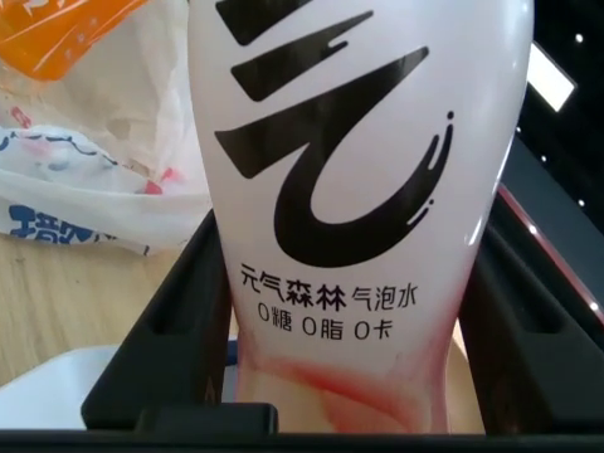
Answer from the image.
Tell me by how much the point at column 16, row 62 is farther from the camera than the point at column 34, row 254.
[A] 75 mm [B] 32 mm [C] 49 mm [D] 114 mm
C
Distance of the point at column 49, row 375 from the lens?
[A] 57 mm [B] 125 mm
B
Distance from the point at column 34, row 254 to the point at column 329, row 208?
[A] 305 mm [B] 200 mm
B
